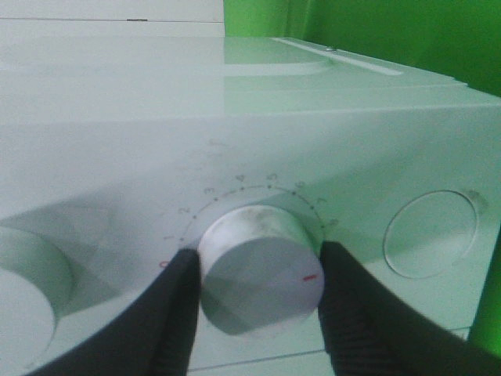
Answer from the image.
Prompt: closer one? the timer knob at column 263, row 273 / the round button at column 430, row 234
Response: Checking the timer knob at column 263, row 273 against the round button at column 430, row 234, the one with less depth is the timer knob.

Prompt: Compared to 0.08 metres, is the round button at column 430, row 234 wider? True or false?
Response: False.

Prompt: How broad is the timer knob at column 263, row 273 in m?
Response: A grasp on the timer knob at column 263, row 273 requires a jaw opening of about 0.034 metres.

